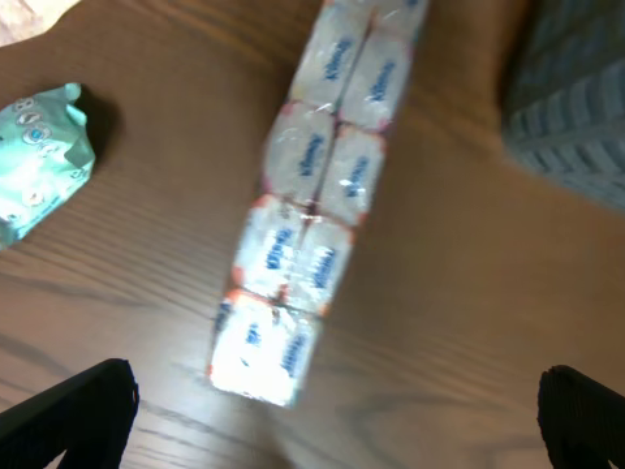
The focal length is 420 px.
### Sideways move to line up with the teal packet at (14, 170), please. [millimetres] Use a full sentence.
The lateral offset of the teal packet at (14, 170) from the gripper fingertips is 178 mm left.

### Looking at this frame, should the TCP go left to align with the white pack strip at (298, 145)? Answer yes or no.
Yes.

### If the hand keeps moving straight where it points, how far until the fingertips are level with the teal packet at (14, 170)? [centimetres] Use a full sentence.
Measured along the approach axis, the fingertips are short of the teal packet at (14, 170) by 15.3 cm.

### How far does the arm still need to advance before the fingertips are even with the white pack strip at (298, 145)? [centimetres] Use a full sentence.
The forward distance from the fingertips along the approach axis to the white pack strip at (298, 145) is 15.8 cm.

